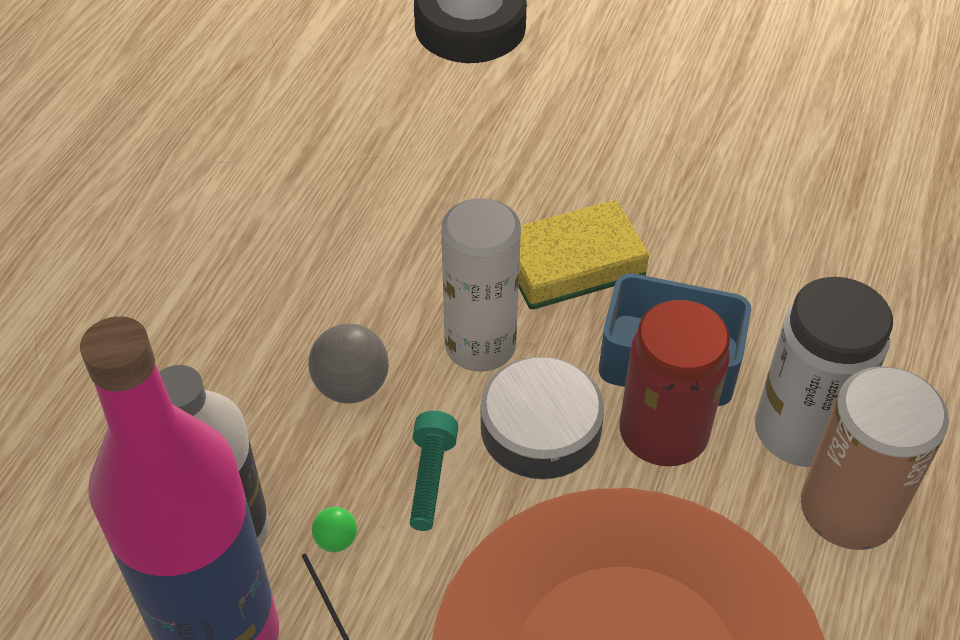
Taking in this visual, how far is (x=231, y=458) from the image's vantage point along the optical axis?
668mm

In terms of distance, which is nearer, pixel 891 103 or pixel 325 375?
pixel 325 375

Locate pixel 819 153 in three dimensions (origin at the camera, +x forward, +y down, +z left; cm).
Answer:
(108.2, -14.1, -28.7)

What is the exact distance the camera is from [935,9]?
3.946 ft

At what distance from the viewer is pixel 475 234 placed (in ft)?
2.762

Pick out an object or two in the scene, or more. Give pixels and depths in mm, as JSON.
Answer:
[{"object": "bottle", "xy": [172, 501], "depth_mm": 633}, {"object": "sponge", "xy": [578, 254], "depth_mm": 974}]

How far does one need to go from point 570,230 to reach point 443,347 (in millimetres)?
137

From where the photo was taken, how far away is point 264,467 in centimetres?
88.7

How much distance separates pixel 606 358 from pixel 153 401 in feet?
1.308

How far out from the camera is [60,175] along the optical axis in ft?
3.489

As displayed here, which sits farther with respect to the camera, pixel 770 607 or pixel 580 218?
pixel 580 218

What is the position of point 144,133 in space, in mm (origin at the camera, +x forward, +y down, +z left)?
(1095, -160, 287)

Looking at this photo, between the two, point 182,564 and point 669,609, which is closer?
point 182,564

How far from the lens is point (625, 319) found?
3.167 ft

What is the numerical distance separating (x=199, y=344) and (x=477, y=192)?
0.260 m

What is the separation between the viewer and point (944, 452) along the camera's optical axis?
89.6cm

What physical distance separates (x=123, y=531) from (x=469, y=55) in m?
0.629

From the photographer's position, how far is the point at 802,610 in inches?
31.63
